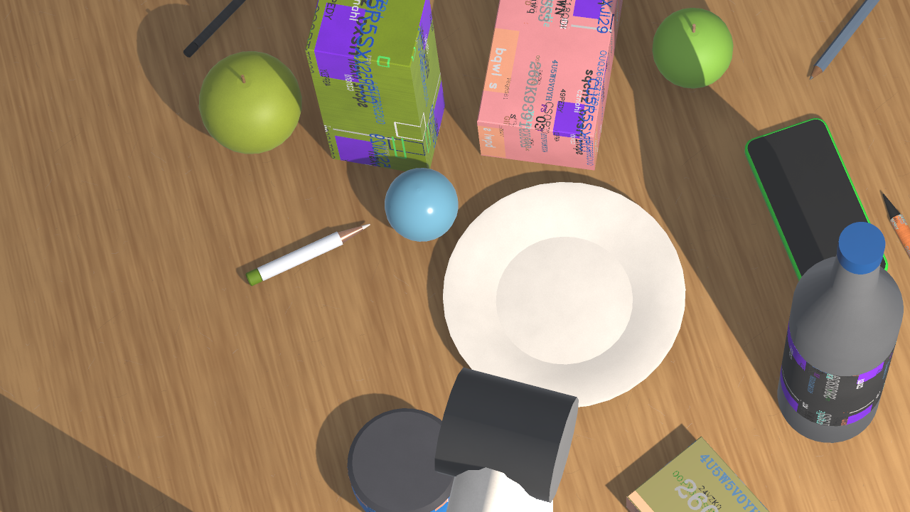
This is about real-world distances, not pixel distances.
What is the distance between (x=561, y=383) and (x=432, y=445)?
112 mm

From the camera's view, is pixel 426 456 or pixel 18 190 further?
pixel 18 190

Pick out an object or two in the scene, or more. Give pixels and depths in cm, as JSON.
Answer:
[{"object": "bottle", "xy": [840, 339], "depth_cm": 177.4}, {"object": "ball", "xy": [421, 204], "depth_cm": 199.1}]

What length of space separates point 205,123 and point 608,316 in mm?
346

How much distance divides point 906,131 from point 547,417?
88.6 centimetres

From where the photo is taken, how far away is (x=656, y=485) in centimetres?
192.4

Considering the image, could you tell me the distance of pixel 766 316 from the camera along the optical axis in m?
1.999

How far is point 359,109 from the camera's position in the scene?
196.8cm

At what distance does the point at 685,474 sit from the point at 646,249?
0.187 meters

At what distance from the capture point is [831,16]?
2091mm

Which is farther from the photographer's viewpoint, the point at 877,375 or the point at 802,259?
the point at 802,259

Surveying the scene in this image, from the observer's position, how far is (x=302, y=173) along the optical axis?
206.7 centimetres

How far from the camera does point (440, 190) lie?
1.998 metres

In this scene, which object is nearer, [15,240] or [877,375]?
[877,375]

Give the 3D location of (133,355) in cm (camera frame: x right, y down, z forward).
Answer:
(-24.8, 7.7, 201.7)

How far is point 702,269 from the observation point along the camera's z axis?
2016 mm

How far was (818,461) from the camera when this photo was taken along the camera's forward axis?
1953mm

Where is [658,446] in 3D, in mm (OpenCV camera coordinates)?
(153, 143, 1965)
